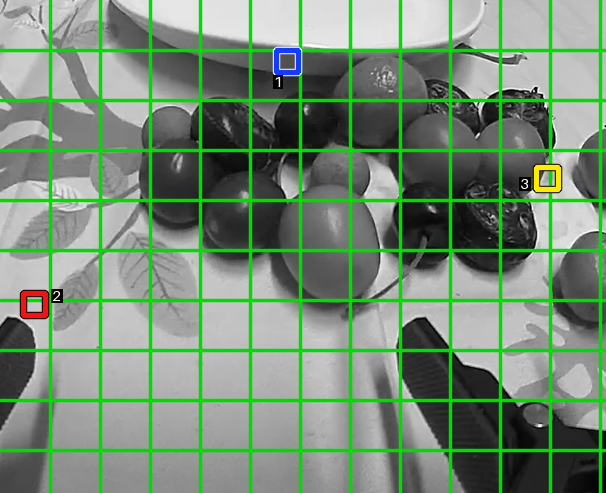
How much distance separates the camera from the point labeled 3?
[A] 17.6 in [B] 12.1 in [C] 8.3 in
C
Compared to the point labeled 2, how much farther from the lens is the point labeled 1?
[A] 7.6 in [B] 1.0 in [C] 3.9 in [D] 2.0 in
D
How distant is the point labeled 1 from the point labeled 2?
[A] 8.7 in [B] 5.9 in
B
